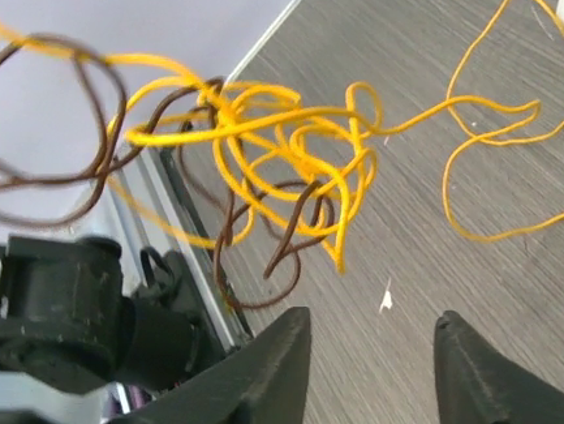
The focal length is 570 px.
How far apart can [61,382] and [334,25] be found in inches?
13.95

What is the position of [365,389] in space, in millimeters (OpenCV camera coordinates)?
(51, 108, 334)

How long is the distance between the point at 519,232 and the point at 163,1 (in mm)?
460

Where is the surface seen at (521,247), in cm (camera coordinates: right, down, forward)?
(13.5, 1.9, 29.9)

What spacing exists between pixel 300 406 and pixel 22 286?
28.4 cm

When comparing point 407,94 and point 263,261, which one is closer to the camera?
point 407,94

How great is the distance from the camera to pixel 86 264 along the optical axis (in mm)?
377

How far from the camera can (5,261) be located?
0.367 m

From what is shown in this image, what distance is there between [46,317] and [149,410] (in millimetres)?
292

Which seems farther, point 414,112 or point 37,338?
point 414,112

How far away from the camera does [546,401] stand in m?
0.077

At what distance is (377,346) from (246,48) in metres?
0.442

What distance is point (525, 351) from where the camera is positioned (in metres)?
0.274

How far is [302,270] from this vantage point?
16.27 inches

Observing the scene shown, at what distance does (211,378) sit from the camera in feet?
0.317

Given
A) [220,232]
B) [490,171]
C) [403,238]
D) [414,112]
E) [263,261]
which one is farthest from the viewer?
[220,232]

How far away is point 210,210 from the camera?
52.6 centimetres

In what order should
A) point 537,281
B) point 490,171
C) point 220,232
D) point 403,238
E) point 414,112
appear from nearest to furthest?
point 537,281, point 490,171, point 403,238, point 414,112, point 220,232

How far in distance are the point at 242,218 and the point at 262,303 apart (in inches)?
3.52

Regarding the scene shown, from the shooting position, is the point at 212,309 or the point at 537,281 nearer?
the point at 537,281

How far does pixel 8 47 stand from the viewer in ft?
1.910

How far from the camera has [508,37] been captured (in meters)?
0.366

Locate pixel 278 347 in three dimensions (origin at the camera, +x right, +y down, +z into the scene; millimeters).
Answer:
(0, 27, 112)
